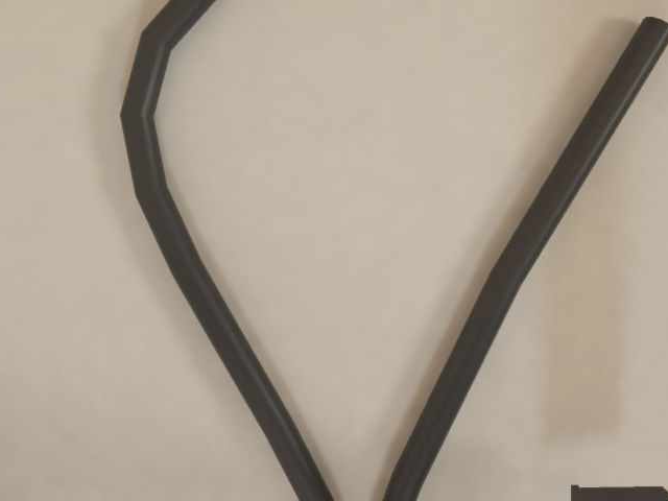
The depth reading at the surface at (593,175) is 14 cm.
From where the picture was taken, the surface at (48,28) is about 13 cm away.
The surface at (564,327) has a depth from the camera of 15 cm.
